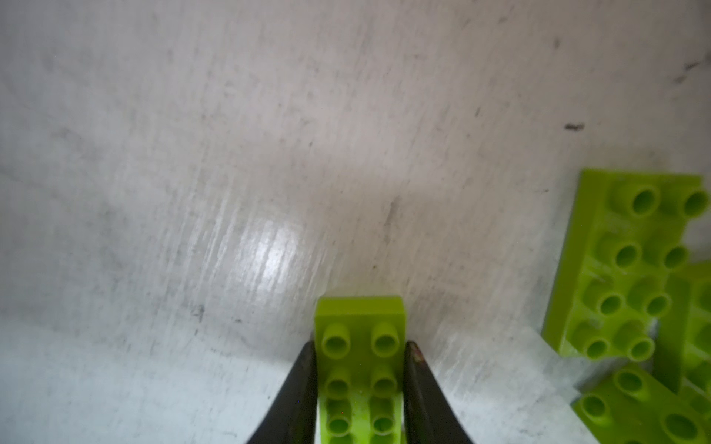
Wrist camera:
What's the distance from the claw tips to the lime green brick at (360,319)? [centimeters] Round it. roughly 2 cm
